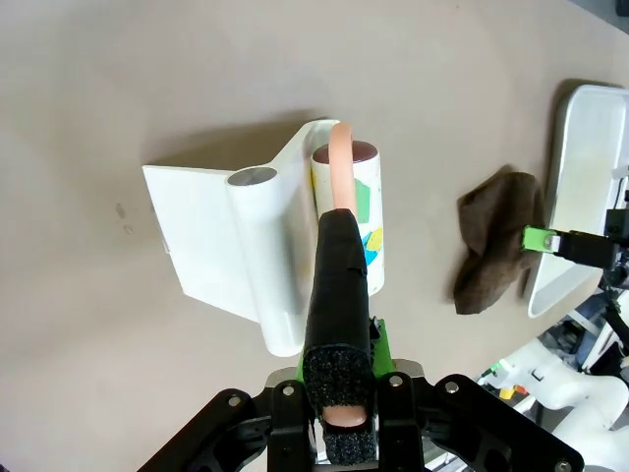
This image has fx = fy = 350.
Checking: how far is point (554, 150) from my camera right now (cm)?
36.8 cm

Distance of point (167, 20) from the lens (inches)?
6.5 in

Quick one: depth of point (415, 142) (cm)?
28.3 cm

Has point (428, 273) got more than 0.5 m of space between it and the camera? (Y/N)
N

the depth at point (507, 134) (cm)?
32.6 cm

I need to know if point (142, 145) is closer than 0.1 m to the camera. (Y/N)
N

